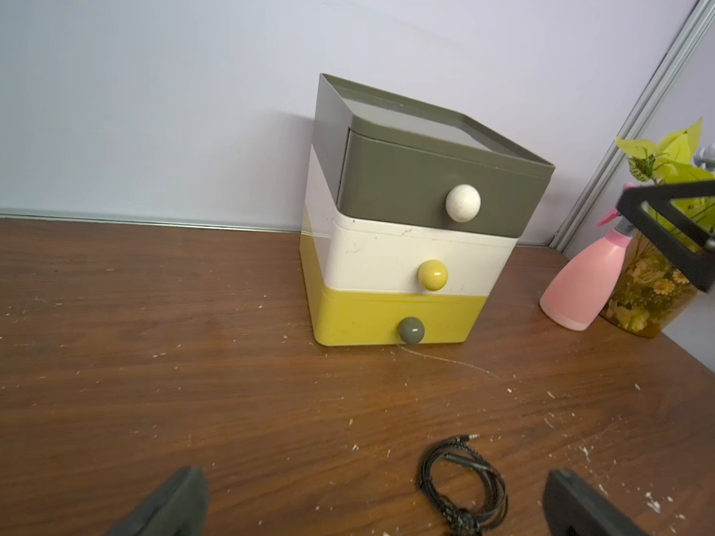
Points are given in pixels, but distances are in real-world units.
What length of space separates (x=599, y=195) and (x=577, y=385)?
1.662 feet

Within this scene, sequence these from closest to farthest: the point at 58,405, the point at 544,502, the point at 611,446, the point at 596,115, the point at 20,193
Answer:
the point at 544,502 → the point at 58,405 → the point at 611,446 → the point at 20,193 → the point at 596,115

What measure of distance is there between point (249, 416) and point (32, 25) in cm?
42.4

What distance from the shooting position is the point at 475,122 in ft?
1.37

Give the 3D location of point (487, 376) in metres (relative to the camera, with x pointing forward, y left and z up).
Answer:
(0.375, -0.157, -0.123)

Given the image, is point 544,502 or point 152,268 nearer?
point 544,502

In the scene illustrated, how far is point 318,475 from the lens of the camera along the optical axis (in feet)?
0.81

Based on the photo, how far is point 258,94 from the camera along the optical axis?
454 millimetres

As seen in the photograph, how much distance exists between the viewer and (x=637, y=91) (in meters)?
0.63

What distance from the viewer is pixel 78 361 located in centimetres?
28.9

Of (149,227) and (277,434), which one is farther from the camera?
(149,227)

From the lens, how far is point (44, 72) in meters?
0.39

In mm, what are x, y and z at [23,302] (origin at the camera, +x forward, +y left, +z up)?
(328, 308, -30)

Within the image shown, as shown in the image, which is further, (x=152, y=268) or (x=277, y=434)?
(x=152, y=268)

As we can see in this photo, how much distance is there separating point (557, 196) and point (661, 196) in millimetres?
583

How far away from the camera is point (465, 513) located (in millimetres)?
240

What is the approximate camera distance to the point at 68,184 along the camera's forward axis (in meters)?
0.45

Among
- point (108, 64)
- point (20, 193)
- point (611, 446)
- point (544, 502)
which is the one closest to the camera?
point (544, 502)

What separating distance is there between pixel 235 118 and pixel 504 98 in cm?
43.0

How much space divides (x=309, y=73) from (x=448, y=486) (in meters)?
0.48

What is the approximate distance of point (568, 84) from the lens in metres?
0.58

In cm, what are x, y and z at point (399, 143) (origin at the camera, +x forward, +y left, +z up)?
(25.1, -3.3, 8.6)

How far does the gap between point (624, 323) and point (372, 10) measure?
2.008 feet
